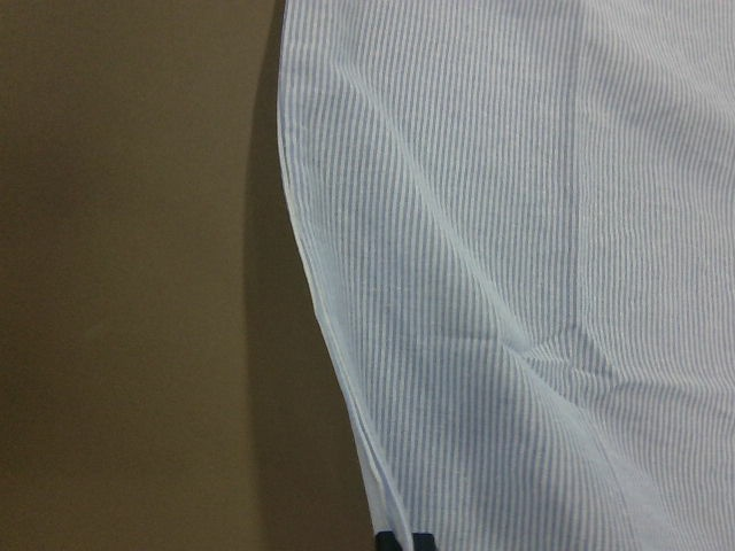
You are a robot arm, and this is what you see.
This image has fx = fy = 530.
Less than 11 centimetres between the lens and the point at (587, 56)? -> no
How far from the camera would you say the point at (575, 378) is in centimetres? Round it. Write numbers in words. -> twenty-one centimetres
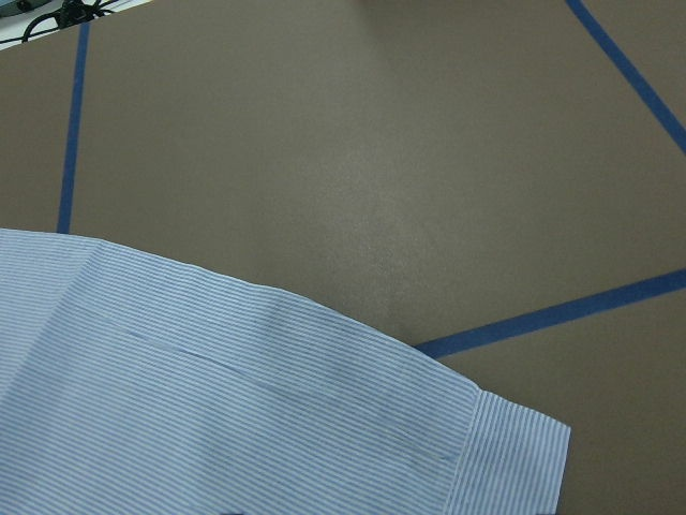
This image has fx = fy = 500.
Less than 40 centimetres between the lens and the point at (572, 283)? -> yes
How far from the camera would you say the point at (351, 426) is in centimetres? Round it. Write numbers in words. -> twenty-five centimetres
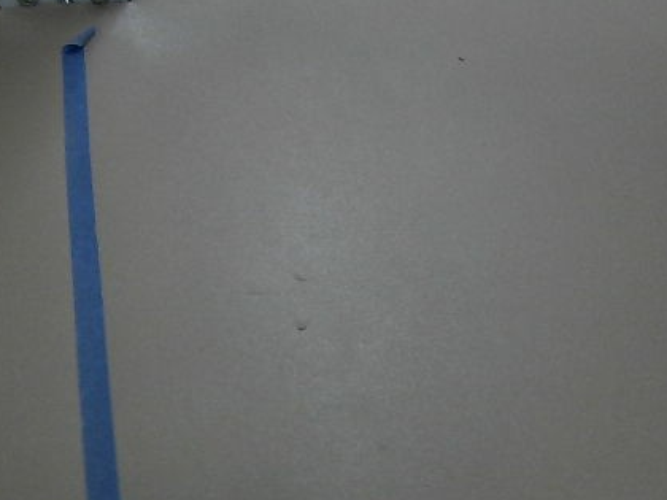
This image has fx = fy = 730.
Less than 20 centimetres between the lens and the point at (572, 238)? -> no
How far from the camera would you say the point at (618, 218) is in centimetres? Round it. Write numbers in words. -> thirty-two centimetres
